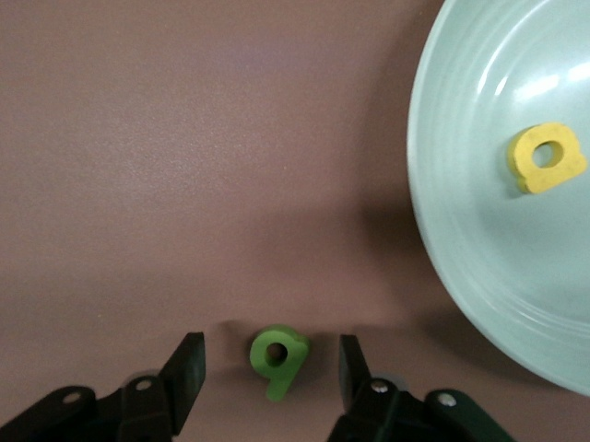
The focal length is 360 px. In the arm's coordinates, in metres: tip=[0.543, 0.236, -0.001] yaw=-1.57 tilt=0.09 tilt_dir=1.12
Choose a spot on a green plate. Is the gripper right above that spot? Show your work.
Green plate: at (504, 66)
Going straight down, the gripper lands at: (274, 349)
Offset right in the picture ≈ 0.097 m
Offset up in the picture ≈ 0.123 m
Picture right, in the arm's axes = (cos(yaw), sin(yaw)) = (cos(-1.57), sin(-1.57)) = (0.001, -1.000)
Picture up, in the arm's axes = (-sin(yaw), cos(yaw)) = (1.000, 0.001)
Move = offset right * picture right + offset up * picture up = 0.097 * (0.001, -1.000) + 0.123 * (1.000, 0.001) = (0.123, -0.097) m
Target = tip + move = (0.543, 0.236) + (0.123, -0.097) = (0.666, 0.139) m
Distance to move = sqrt(0.123^2 + (-0.097)^2) = 0.157 m
Lined up (within 0.02 m)? 0.157 >= 0.02, so no
